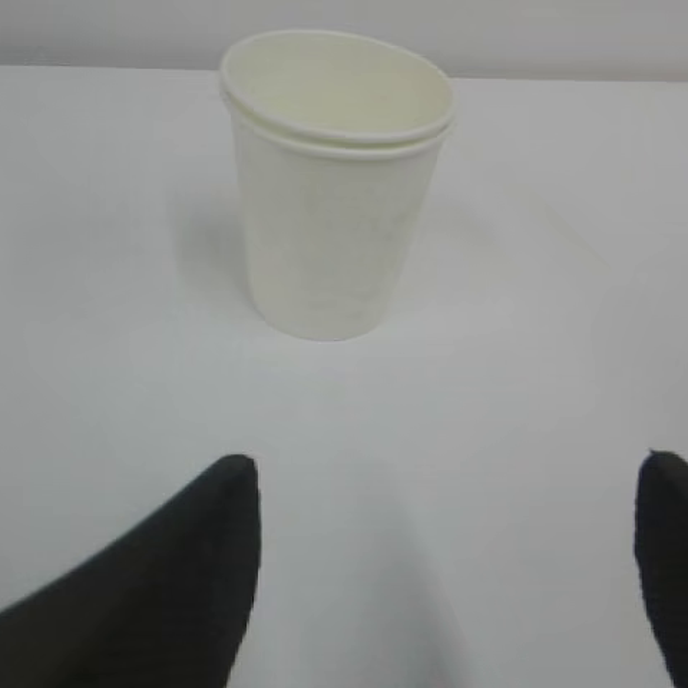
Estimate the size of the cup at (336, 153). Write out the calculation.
True span ≈ 10.5 cm
Edge pixels: (336, 33), (336, 338)
Span in pixels = 338 − 33 = 305 px
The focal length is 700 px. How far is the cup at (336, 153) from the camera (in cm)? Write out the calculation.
Distance = focal length × true span ÷ span in pixels = 700 × 10.5 ÷ 305 = 24.1 cm
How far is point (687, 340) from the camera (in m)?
0.30
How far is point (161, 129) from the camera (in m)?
0.34
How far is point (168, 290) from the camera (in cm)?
26.2
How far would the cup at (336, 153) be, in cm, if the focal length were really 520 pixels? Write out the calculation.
Distance = focal length × true span ÷ span in pixels = 520 × 10.5 ÷ 305 = 17.9 cm
